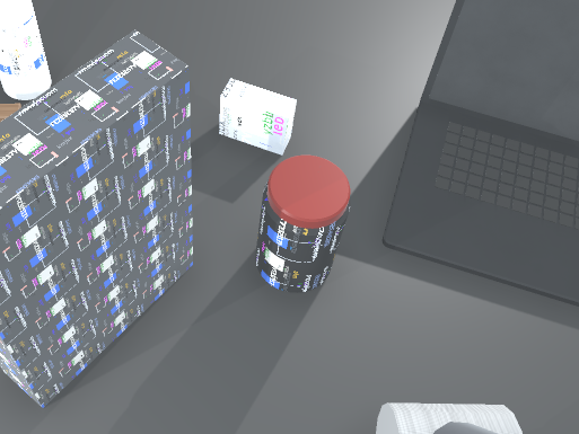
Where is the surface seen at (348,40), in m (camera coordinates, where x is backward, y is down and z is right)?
(-0.998, -0.251, 0.083)

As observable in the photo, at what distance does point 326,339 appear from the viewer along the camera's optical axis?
0.737 metres

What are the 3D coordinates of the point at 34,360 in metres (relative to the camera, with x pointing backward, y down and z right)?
(-0.592, 0.123, -0.219)

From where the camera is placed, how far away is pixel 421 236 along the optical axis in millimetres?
809

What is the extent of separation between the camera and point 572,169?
0.888m

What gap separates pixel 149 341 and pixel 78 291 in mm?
149

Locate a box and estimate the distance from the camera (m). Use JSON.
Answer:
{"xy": [256, 116], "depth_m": 0.827}

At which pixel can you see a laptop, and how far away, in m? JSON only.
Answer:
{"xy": [564, 138], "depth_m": 0.909}

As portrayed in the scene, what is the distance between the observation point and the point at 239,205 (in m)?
0.820

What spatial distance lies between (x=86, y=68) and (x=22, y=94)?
0.404 meters

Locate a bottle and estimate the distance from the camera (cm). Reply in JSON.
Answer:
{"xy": [6, 12], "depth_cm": 76.4}

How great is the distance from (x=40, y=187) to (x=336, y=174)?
307 millimetres

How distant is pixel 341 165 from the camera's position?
0.870 meters

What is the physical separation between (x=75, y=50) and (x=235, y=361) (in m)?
0.489

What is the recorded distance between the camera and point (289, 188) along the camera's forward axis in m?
0.664

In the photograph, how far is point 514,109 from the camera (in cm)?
90.0

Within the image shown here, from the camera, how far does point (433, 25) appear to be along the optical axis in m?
1.034
